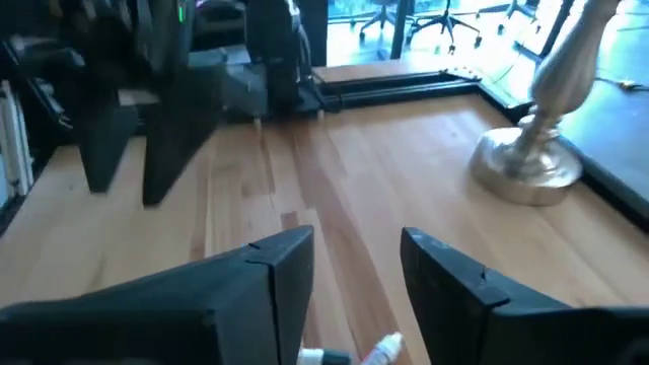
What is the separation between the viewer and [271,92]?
21.26 inches

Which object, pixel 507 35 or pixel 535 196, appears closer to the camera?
pixel 535 196

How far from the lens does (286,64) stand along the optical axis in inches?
20.08

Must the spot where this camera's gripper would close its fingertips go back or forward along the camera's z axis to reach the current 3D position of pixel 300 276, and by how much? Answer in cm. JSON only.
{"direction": "back", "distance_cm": 2.4}

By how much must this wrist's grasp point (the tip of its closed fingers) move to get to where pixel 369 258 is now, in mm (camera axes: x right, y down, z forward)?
(31, 64, 249)

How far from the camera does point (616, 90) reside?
2.390 metres

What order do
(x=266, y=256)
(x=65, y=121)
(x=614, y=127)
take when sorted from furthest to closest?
(x=614, y=127)
(x=65, y=121)
(x=266, y=256)

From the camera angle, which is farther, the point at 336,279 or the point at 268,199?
the point at 268,199

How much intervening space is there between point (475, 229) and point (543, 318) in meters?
0.372

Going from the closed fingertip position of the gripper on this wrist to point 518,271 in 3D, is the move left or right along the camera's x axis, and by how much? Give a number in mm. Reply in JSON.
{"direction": "right", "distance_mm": 187}

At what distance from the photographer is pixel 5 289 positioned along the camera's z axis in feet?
1.074

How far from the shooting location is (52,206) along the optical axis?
0.411 metres

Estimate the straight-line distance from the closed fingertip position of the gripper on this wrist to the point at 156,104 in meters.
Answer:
0.172

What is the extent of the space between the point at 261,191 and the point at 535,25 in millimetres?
3633

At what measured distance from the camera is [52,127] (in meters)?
0.481

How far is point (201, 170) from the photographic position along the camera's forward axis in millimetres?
463

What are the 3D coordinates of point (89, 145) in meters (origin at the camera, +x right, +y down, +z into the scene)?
(-0.177, -0.027, 0.240)

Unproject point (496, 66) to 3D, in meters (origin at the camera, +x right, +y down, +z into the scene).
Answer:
(1.380, -0.965, 2.737)

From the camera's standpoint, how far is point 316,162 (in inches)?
18.81

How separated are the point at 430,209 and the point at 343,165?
135 mm

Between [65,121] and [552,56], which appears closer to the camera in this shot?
[552,56]

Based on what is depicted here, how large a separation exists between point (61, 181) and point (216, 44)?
462 millimetres

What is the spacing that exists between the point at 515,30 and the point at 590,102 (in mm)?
1226

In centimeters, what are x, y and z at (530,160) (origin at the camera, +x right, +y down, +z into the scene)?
(25.3, -2.7, 41.5)

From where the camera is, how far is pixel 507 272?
13.57 inches

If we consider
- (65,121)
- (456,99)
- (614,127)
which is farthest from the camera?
(614,127)

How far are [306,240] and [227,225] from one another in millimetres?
321
